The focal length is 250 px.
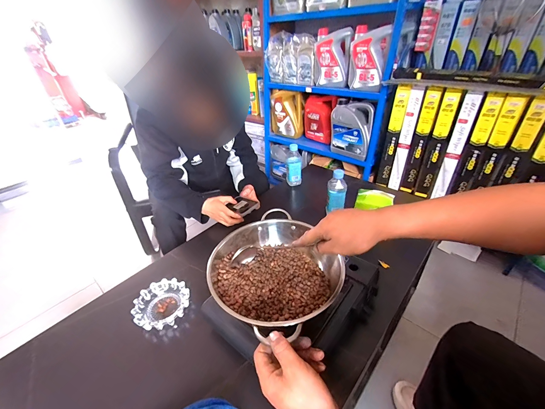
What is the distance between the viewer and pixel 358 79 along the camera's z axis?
3.844ft

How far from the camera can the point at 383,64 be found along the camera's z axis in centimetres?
111.6

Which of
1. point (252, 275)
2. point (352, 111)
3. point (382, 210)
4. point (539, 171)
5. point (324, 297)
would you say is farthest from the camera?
point (352, 111)

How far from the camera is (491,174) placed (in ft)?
3.377

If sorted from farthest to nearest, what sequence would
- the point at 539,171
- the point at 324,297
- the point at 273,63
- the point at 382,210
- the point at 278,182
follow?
1. the point at 278,182
2. the point at 273,63
3. the point at 539,171
4. the point at 324,297
5. the point at 382,210

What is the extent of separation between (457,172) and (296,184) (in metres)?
0.705

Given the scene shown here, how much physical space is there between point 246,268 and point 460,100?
39.99 inches

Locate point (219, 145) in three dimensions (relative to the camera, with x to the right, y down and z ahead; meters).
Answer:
(-0.208, -0.234, 0.998)

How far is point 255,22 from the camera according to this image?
146.6 centimetres

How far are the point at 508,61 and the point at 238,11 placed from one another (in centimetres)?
164.0

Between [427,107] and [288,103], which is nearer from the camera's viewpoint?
[427,107]

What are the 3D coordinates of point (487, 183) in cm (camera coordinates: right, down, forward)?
(89.9, -8.7, 105.9)

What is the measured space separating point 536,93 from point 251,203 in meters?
1.008

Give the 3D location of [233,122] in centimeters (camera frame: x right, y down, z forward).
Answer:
(-15.8, -33.2, 102.7)

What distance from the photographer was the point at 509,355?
465 mm

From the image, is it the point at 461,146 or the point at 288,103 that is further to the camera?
the point at 288,103

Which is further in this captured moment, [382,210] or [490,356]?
[490,356]

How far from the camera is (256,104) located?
1.842m

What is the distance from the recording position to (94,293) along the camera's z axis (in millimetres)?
1255

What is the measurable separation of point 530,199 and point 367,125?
103.9cm

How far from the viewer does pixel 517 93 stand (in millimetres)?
855

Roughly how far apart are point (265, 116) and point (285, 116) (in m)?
0.198

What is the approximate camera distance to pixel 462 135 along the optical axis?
1.009 meters
